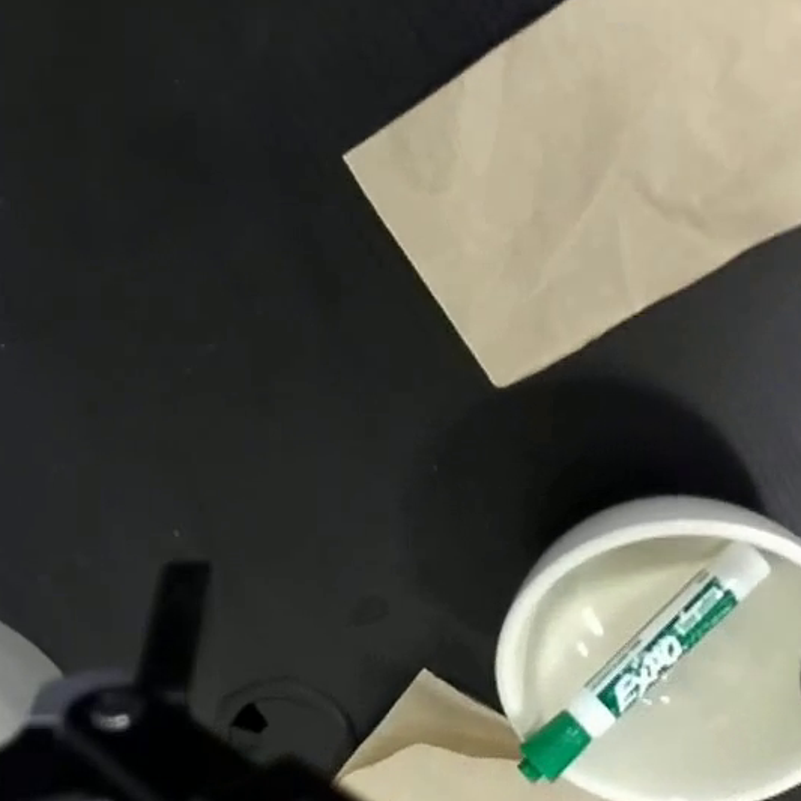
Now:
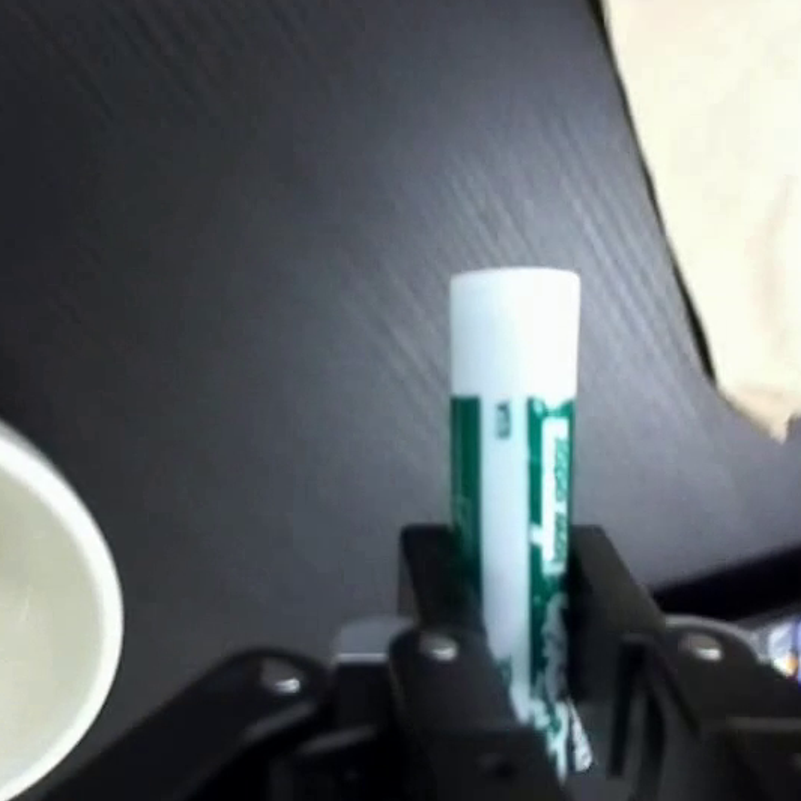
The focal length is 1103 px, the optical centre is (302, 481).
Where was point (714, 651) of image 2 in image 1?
on the gripper
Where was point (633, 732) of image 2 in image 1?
on the gripper
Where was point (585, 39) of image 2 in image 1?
out of view
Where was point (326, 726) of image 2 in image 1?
on the gripper
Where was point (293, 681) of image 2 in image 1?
on the gripper
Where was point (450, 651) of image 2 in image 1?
on the gripper
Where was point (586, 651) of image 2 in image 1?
on the gripper
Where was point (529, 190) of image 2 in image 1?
out of view
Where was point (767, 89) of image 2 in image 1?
out of view
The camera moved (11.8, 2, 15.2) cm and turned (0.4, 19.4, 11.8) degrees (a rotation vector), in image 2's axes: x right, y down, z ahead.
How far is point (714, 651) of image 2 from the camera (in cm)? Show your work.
Same point in image 1: it moves with the camera, so can't triangulate
Estimated depth ~ 12.7 cm
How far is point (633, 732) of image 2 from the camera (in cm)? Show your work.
Same point in image 1: it moves with the camera, so can't triangulate
Estimated depth ~ 13.0 cm
